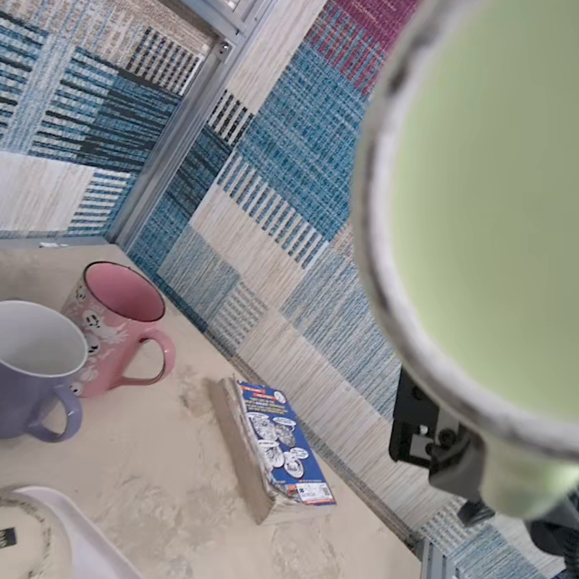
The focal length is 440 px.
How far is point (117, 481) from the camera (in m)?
0.422
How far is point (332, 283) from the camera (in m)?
0.704
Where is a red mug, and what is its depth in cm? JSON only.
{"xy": [114, 306], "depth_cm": 48.4}
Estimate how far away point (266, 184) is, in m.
0.696
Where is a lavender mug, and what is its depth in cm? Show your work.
Position in the image: (10, 386)
Opposite edges: (12, 438), (22, 300)
Span in the image = sqrt((22 - 12)^2 + (438 - 300)^2) = 138 px
Physical span: about 11.6 cm
Distance from the camera = focal length * physical span / span in the image = 440 * 11.6 / 138 = 37.0 cm
